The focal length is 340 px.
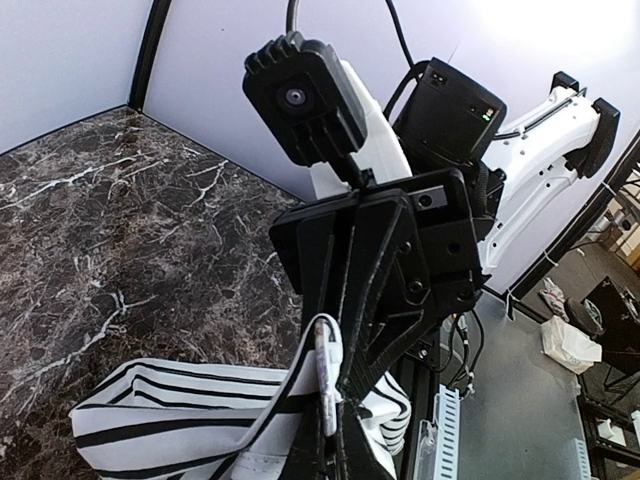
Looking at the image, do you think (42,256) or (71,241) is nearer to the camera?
(42,256)

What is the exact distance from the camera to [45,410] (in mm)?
221

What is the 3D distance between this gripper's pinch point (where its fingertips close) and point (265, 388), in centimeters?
28.1

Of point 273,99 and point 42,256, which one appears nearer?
point 273,99

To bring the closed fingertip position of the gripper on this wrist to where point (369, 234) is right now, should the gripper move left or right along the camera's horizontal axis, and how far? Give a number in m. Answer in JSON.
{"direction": "right", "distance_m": 0.019}

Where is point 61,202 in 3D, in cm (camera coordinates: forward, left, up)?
(39.9, 36.4, 5.2)

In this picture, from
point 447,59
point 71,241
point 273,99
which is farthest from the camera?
point 447,59

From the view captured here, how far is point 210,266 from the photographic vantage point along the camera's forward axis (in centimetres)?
45.0

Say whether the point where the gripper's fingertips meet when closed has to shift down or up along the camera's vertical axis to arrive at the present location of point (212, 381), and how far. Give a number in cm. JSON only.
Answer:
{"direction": "down", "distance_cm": 9.6}

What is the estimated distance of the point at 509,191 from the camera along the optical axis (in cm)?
27.7

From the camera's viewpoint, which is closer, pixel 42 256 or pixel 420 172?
pixel 420 172

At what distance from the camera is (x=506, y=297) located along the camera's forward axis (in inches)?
27.84

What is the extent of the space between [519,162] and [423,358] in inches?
12.66

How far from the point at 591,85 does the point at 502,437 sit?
0.629 metres

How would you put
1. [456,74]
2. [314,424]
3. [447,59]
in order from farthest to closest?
[447,59] → [456,74] → [314,424]

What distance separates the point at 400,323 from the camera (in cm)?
14.2

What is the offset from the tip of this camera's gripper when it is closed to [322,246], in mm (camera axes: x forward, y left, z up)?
(47, -1, 51)

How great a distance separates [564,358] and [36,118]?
1202 millimetres

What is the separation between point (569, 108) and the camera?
0.288 m

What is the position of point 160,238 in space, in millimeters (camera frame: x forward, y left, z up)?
(442, 213, 0)

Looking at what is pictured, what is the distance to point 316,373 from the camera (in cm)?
9.7

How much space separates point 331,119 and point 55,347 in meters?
0.344

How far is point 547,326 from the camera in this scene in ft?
2.194

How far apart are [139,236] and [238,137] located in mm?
363

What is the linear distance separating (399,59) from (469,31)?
0.140m

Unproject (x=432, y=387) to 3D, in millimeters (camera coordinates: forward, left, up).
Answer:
(448, -171, -217)

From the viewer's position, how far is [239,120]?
69.1cm
